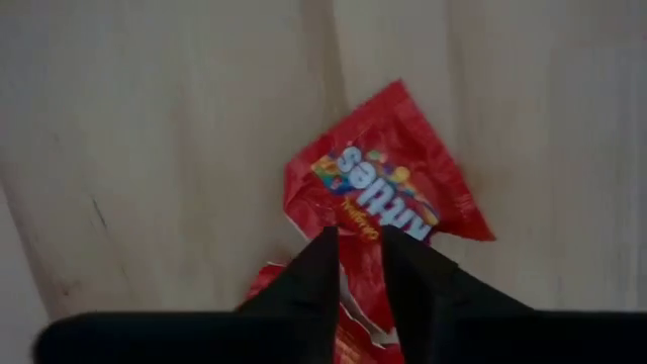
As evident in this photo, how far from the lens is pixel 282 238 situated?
141 millimetres

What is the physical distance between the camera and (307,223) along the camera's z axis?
12.7 centimetres

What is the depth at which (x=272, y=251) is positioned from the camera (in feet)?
0.465

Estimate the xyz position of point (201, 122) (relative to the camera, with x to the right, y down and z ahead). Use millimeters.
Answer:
(-50, -25, 131)

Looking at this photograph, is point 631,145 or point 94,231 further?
point 631,145

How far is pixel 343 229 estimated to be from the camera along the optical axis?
0.413 feet

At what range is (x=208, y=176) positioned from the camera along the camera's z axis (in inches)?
5.28

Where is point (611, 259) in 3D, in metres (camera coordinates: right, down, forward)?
(0.144, 0.037, 0.163)

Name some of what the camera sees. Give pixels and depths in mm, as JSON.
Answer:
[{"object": "red candy packet", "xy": [382, 192], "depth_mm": 126}]

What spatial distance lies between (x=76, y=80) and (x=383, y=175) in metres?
0.123

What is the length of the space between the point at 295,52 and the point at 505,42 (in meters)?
0.091

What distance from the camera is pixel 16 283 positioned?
13.1 centimetres

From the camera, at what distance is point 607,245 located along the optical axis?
0.529 feet

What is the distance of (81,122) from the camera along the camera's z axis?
0.411 feet

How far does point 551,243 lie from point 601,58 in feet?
0.287

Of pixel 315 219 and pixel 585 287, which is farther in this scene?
pixel 585 287

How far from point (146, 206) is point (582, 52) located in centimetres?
20.1
